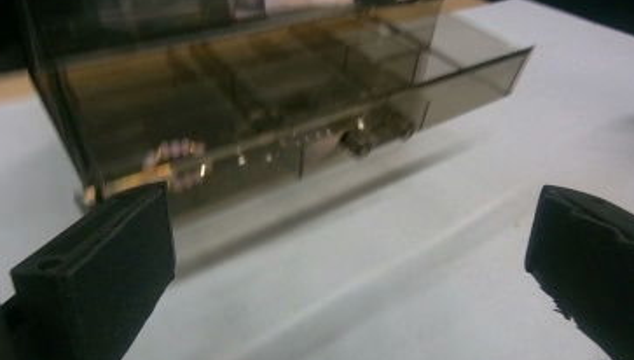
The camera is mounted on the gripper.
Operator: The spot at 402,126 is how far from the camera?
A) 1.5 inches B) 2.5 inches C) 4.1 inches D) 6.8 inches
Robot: D
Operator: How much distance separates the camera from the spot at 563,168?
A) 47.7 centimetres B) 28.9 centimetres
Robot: B
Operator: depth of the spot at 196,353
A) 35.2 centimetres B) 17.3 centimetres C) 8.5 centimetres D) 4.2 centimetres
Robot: B
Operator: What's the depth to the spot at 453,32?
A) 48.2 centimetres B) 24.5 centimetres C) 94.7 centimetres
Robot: B
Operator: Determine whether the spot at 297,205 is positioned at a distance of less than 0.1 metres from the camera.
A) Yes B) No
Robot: B
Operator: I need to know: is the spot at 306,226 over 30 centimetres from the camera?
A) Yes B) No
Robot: B
